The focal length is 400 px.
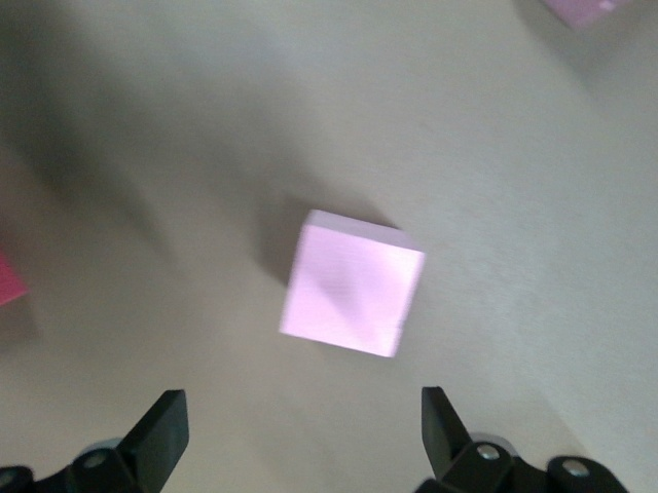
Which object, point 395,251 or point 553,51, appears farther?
point 553,51

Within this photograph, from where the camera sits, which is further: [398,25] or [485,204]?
[485,204]

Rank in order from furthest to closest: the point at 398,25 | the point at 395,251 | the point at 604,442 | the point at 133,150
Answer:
the point at 604,442, the point at 133,150, the point at 398,25, the point at 395,251

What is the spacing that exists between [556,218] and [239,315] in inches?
8.50

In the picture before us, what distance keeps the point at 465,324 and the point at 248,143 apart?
0.603ft

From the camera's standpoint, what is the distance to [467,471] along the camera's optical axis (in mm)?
96

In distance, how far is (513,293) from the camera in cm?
26.1

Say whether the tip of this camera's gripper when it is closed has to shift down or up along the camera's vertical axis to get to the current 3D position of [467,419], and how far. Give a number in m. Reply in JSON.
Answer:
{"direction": "down", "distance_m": 0.063}

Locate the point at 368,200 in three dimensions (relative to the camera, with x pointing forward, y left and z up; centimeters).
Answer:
(25.1, -2.3, 3.0)

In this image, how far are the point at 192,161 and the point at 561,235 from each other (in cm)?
23.8

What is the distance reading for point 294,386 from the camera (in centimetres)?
28.1

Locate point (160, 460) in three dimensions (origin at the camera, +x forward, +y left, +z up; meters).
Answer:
(0.125, 0.054, -0.068)

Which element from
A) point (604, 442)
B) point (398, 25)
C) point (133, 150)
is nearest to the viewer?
point (398, 25)

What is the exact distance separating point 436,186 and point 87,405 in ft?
0.960

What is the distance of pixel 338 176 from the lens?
0.248m

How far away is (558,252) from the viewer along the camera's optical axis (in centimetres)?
25.4

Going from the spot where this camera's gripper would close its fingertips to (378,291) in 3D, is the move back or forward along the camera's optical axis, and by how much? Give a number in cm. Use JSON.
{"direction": "forward", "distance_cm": 3.5}

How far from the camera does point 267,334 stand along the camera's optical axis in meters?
0.273

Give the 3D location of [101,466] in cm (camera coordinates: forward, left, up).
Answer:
(10.0, 5.8, -5.6)

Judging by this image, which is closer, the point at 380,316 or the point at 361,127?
the point at 380,316

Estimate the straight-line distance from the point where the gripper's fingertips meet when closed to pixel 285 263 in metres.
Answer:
0.111

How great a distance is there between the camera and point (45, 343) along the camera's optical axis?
281mm

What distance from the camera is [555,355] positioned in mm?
269

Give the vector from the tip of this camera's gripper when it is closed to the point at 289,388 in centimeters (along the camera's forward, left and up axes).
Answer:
(11.8, 1.9, -4.0)

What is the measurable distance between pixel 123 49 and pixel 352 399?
0.269 metres

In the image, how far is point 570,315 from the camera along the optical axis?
263 mm

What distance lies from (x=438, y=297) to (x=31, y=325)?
0.931 feet
